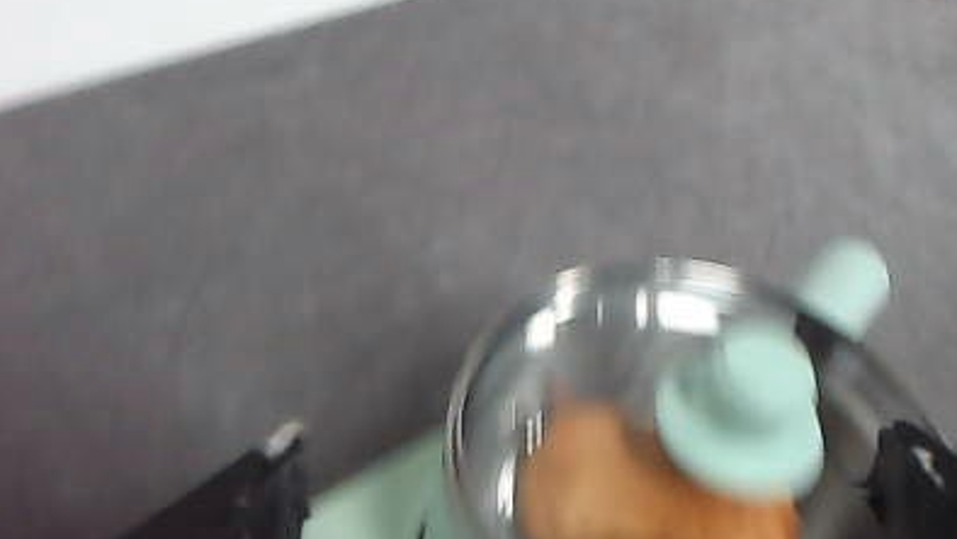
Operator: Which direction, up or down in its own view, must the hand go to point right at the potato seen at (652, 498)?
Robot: down
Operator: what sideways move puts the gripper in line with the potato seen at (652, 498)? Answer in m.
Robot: right by 0.016m
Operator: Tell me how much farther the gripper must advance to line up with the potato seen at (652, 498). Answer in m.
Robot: approx. 0.165m
